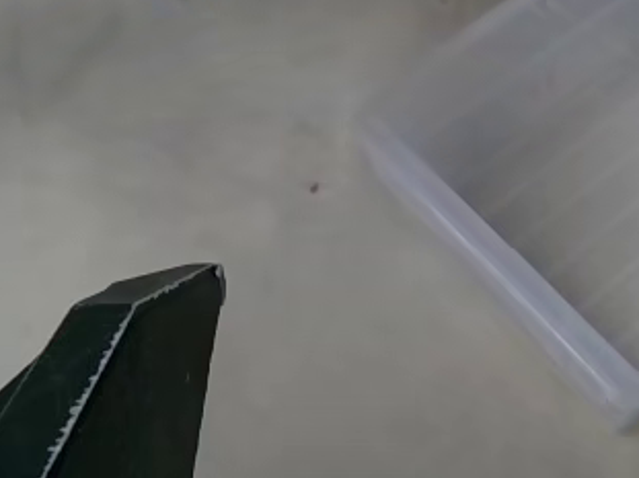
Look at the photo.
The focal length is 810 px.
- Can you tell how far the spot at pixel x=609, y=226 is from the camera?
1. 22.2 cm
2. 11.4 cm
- 1.
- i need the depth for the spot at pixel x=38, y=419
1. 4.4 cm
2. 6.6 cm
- 2.
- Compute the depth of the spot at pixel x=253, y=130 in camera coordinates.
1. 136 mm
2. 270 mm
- 2.
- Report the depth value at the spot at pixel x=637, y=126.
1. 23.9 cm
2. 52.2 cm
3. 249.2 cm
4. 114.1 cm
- 1.
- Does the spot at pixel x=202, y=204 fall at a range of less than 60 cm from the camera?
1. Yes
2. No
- 1.
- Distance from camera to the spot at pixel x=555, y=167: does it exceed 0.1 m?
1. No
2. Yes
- 2.
